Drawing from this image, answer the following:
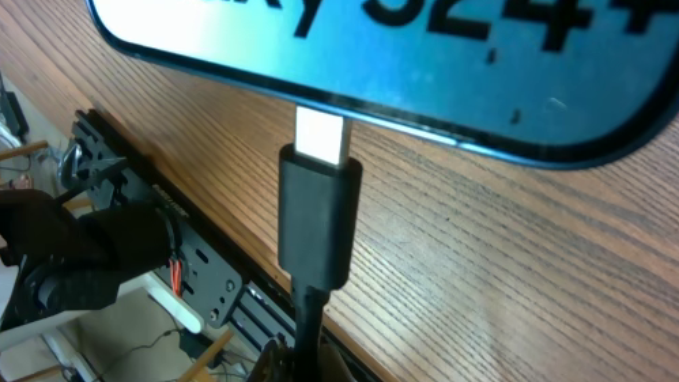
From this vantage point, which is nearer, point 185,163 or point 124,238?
point 124,238

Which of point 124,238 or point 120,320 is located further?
point 120,320

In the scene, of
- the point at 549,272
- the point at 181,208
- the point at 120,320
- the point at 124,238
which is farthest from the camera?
the point at 120,320

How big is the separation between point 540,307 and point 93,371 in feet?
9.101

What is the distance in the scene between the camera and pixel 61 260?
262 millimetres

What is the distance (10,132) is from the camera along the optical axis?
2267mm

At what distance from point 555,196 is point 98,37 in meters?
0.411

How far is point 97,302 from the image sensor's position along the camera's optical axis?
0.988 ft

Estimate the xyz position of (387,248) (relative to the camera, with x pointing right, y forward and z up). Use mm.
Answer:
(33, 311, -40)

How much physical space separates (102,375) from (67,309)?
257.4 cm

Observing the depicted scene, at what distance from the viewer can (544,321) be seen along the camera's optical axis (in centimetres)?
27.1

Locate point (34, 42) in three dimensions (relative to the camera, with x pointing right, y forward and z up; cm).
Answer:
(-33.1, 46.0, 16.1)

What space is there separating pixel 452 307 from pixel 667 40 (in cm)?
28.3

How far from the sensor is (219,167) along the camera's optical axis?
0.370m

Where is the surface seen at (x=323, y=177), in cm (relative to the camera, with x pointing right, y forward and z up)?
(-0.3, 7.0, 0.2)

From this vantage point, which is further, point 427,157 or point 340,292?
point 340,292

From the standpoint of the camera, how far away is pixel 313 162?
0.071 meters

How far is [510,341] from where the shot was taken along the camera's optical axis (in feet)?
0.932

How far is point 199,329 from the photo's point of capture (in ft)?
6.039

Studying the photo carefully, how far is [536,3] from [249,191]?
0.337 m

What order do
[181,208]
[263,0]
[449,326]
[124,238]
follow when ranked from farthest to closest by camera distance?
1. [181,208]
2. [124,238]
3. [449,326]
4. [263,0]

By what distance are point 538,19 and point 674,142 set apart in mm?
239

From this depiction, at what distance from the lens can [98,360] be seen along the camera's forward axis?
2.355 m
